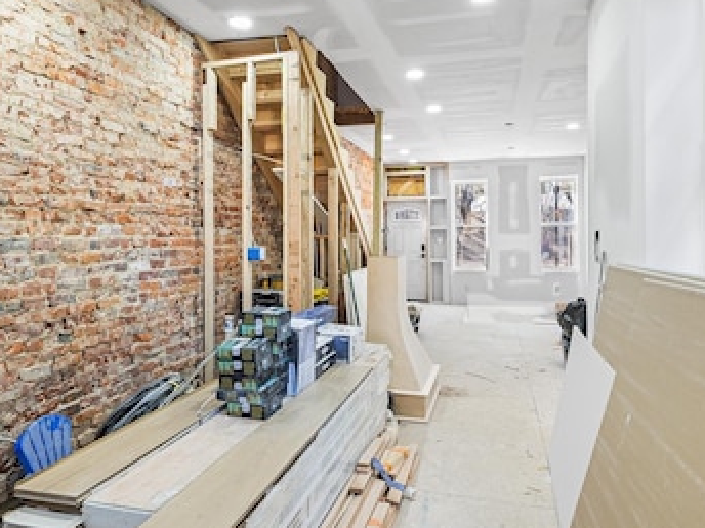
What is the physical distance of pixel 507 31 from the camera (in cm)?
369

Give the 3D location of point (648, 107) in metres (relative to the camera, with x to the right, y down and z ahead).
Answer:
(1.27, -0.69, 2.10)

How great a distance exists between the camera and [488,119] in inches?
256

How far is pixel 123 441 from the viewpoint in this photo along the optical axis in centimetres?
231

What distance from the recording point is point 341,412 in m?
2.76

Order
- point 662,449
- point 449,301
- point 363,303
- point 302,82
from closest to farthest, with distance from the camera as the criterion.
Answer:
point 662,449
point 302,82
point 363,303
point 449,301

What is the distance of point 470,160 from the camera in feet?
33.1

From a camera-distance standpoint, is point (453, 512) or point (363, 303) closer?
point (453, 512)

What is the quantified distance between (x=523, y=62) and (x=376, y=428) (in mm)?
3396

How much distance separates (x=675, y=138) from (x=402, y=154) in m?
7.39

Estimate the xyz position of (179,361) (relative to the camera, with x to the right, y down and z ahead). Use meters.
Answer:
(-1.33, 0.71, 3.83)

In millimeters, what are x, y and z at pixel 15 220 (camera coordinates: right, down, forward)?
(-1696, -234, 2413)

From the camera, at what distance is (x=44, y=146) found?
2534 mm

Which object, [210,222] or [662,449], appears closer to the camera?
[662,449]

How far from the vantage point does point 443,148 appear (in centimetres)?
863

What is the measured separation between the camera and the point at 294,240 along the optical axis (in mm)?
4047

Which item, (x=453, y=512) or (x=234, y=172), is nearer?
(x=453, y=512)

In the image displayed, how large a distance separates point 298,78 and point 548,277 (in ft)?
25.3

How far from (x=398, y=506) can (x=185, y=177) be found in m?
2.69

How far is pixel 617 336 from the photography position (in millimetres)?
2227

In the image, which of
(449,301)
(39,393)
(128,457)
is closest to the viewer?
(128,457)

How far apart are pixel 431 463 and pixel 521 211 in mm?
7520

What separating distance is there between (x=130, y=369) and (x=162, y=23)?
2.46 m
